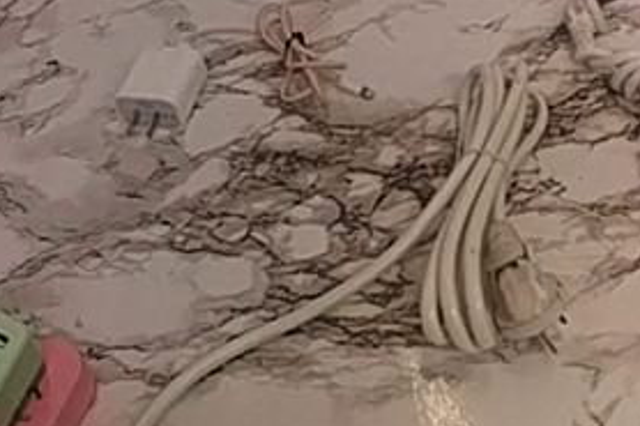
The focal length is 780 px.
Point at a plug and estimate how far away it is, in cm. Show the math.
Pixel: (157, 93)
Edges: (142, 125), (182, 46)
Size in the image = √((182 − 142)² + (125 − 46)²) = 89 px
Physical size ≈ 5.2 cm
Distance from the camera = focal length × physical size / size in the image = 780 × 5.2 / 89 = 45.6 cm
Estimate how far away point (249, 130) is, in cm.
43.1
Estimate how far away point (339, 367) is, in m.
0.345
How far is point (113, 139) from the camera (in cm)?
42.9
